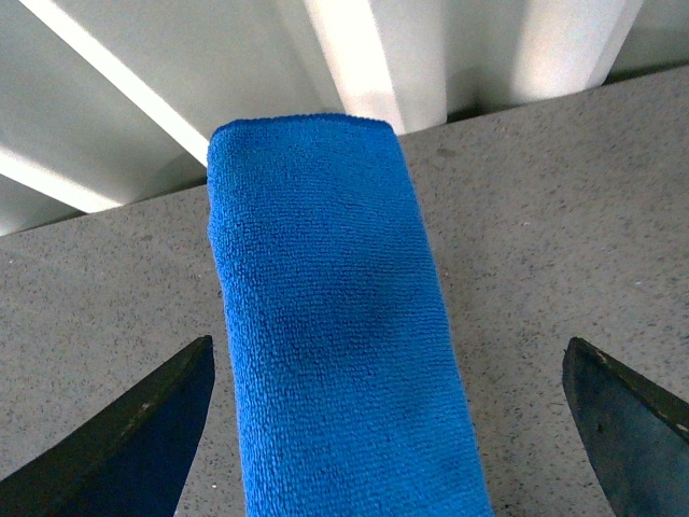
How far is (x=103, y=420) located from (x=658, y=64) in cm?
43.6

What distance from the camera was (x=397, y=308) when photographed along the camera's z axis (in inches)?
7.39

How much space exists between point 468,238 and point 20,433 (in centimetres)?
42.1

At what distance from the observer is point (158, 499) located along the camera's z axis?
0.078 metres

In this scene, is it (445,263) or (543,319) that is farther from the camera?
(445,263)

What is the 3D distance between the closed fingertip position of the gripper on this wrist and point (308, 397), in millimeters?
69

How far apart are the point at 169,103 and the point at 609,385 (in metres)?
0.301

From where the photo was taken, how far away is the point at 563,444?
265 mm

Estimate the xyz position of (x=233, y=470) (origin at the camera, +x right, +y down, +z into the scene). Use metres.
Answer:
(-0.082, 0.151, 0.314)

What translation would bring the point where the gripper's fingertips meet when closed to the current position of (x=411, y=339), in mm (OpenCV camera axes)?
(20, 11, 83)

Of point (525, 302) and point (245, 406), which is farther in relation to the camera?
point (525, 302)

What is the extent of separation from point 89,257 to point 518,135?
1.348 ft

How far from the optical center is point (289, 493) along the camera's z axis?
0.151m

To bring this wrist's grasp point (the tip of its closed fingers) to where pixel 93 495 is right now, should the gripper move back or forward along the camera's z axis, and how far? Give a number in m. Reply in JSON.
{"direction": "back", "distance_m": 0.042}

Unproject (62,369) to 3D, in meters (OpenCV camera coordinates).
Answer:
(-0.256, 0.096, 0.388)

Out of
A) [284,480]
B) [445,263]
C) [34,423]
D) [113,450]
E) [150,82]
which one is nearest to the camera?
[113,450]

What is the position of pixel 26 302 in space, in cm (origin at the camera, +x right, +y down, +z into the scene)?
(-31.9, 3.7, 42.8)

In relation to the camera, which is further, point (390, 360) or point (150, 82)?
point (150, 82)

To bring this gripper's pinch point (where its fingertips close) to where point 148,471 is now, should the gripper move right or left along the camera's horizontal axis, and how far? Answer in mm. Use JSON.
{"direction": "left", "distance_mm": 43}

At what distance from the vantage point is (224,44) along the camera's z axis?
295 mm

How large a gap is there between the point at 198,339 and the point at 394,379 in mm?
99

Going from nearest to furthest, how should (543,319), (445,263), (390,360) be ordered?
(390,360) → (543,319) → (445,263)

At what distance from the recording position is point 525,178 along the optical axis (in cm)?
33.1

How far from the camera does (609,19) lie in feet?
0.903

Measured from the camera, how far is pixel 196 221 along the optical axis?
0.400m

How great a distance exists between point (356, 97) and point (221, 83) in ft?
0.337

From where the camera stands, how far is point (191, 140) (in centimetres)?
34.0
